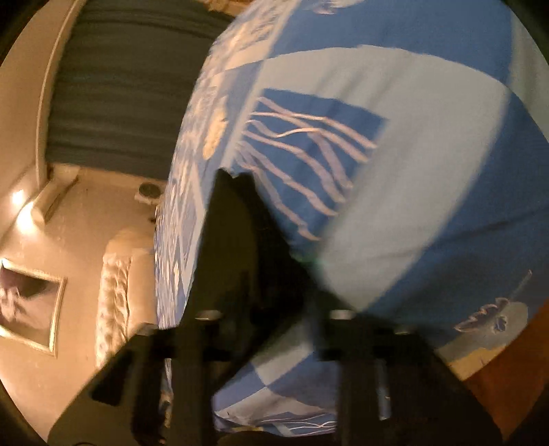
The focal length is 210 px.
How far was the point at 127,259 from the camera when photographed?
1601mm

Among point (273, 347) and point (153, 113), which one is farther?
point (153, 113)

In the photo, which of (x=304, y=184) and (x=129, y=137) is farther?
(x=129, y=137)

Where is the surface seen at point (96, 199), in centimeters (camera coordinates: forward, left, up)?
(226.8, 261.5, 31.4)

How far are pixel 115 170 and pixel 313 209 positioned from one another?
353.8 centimetres

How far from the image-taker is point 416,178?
6.8 cm

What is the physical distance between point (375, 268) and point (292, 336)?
6.8cm

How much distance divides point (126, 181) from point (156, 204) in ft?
2.627

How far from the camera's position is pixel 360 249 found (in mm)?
91

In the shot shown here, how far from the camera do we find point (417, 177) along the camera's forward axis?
0.222 ft

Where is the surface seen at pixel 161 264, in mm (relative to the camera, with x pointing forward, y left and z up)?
(1103, 668, -260)

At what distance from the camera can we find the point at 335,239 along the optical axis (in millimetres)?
105

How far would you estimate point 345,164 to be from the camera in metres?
0.101

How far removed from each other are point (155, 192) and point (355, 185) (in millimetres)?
3126

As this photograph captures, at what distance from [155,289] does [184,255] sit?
4.666 ft

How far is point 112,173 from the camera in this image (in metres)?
2.513

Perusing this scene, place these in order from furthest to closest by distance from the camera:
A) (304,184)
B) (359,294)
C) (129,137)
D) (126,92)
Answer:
1. (129,137)
2. (126,92)
3. (304,184)
4. (359,294)

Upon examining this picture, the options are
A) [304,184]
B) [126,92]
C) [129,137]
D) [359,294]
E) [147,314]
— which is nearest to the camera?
[359,294]

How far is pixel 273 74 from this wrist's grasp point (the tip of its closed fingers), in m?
0.191

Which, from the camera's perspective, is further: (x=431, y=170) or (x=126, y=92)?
(x=126, y=92)

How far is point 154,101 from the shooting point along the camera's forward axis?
2203 millimetres

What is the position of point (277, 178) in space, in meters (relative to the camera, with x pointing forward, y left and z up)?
(0.152, -0.002, 0.030)

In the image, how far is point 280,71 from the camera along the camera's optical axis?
0.547 ft

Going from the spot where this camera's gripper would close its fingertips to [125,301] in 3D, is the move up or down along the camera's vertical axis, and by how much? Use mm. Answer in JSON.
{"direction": "down", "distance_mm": 620}

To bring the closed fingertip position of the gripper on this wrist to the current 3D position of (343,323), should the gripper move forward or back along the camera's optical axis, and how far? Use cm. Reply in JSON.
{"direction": "back", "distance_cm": 5.5}

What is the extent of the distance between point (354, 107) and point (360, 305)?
102 mm

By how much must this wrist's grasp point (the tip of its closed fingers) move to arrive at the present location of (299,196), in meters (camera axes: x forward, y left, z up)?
(0.001, -0.014, 0.051)
